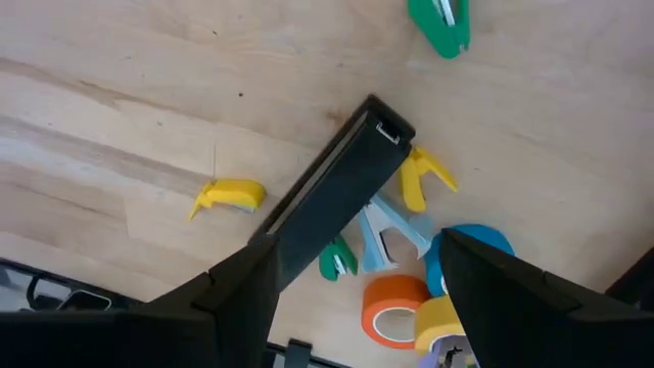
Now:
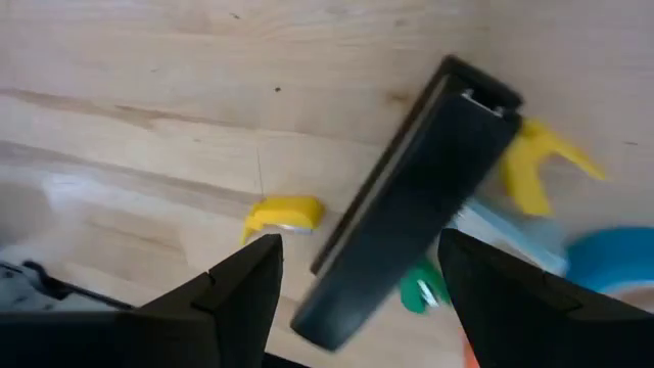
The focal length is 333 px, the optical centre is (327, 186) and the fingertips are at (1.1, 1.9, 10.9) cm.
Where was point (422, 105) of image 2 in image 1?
[350, 127]
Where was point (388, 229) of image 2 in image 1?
[318, 212]
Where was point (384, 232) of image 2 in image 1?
[315, 213]
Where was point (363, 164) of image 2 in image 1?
[301, 161]
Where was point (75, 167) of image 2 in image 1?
[17, 130]
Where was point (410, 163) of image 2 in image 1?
[337, 167]
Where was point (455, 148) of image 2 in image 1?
[367, 161]
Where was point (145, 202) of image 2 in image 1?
[93, 173]
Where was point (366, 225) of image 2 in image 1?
[302, 211]
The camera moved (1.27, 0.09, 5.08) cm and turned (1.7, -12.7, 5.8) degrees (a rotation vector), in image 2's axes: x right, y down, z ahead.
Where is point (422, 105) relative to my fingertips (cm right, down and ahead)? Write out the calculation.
In image 1: (350, 127)
Lens distortion: small
Without the rotation = (350, 127) rotated by (-1.7, 12.7, -5.8) degrees = (420, 129)
Disparity in y = 129 − 105 = 24 px
Pixels from centre = 129 − 186 = -57 px
Depth = (focal length × move down − pixels from centre × move ahead) ÷ disparity = (333 × 0.09 − (-57) × 5.08) ÷ 24 = (29.97 − (-289.56)) ÷ 24 = 319.53 ÷ 24 = 13.3 cm
Right of the camera = (x − centre x) × depth ÷ focal length = (422 − 327) × 13.3 ÷ 333 = 3.8 cm
Down from the camera = (y − centre y) × depth ÷ focal length = (105 − 186) × 13.3 ÷ 333 = -3.2 cm
Offset = (right, down, depth) − fingertips = (3.8, -3.2, 13.3) − (1.1, 1.9, 10.9) = (2.7, -5.1, 2.4) cm
Between the fingers? no
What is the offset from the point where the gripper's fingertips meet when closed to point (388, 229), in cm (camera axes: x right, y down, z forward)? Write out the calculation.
In image 1: (318, 212)
Lens distortion: small
Without the rotation = (318, 212) rotated by (-1.7, 12.7, -5.8) degrees = (396, 220)
Disparity in y = 220 − 229 = -9 px, too small to triangulate
Depth ≈ 13.3 cm
Right of the camera = (x − centre x) × depth ÷ focal length = (388 − 327) × 13.3 ÷ 333 = 2.4 cm
Down from the camera = (y − centre y) × depth ÷ focal length = (229 − 186) × 13.3 ÷ 333 = 1.7 cm
Offset = (right, down, depth) − fingertips = (2.4, 1.7, 13.3) − (1.1, 1.9, 10.9) = (1.3, -0.2, 2.4) cm
Between the fingers? no
